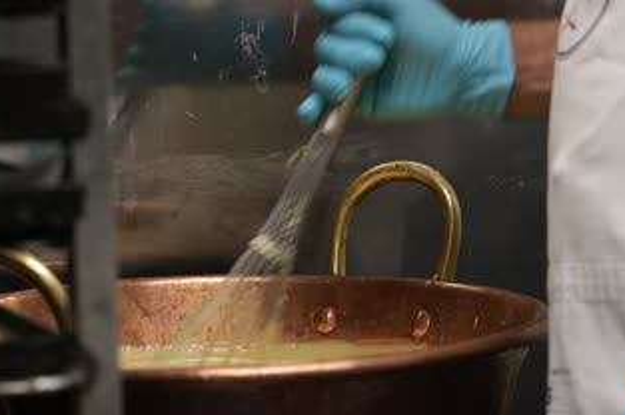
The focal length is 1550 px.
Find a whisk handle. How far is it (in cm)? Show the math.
Pixel: (342, 112)
Edges: (328, 134), (364, 78)
Span in the image = √((364 - 328)² + (134 - 78)²) = 67 px
True span ≈ 5.5 cm
Distance from the camera = focal length · true span / span in the image = 1550 · 5.5 / 67 = 127.2 cm
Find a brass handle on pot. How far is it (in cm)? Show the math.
Pixel: (390, 178)
Edges: (338, 210), (460, 214)
Span in the image = √((460 - 338)² + (214 - 210)²) = 122 px
True span ≈ 10.8 cm
Distance from the camera = focal length · true span / span in the image = 1550 · 10.8 / 122 = 137.2 cm
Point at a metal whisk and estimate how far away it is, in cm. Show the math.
Pixel: (266, 254)
Edges: (202, 364), (362, 78)
Span in the image = √((362 - 202)² + (364 - 78)²) = 328 px
True span ≈ 28.3 cm
Distance from the camera = focal length · true span / span in the image = 1550 · 28.3 / 328 = 133.7 cm
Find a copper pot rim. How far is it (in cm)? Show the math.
Pixel: (344, 364)
Edges: (0, 300), (544, 332)
Span in the image = √((544 - 0)² + (332 - 300)²) = 545 px
True span ≈ 39.0 cm
Distance from the camera = focal length · true span / span in the image = 1550 · 39.0 / 545 = 110.9 cm
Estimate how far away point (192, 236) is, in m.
1.572
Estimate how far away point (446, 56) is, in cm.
131.1
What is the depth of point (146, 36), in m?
1.516
